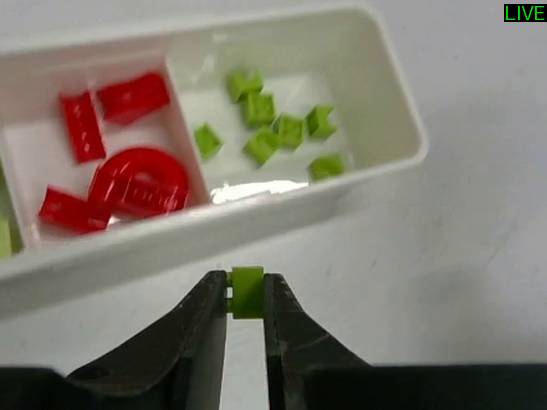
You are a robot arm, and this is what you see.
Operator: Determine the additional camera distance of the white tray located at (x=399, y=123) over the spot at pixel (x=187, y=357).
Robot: 19.8 centimeters
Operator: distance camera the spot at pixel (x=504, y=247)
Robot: 34.4 centimeters
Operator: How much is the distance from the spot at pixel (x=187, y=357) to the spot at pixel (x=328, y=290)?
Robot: 21.8 centimeters
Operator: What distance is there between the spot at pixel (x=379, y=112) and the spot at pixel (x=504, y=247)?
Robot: 14.2 centimeters
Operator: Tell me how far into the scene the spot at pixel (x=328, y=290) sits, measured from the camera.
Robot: 29.3 centimeters
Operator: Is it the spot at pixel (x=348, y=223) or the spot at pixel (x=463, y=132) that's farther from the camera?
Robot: the spot at pixel (x=463, y=132)
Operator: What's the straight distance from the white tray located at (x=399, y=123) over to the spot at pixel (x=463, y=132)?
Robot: 10.4 centimeters
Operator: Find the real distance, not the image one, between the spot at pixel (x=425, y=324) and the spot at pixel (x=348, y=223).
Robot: 8.2 centimeters
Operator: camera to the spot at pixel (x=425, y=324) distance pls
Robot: 30.8 centimeters
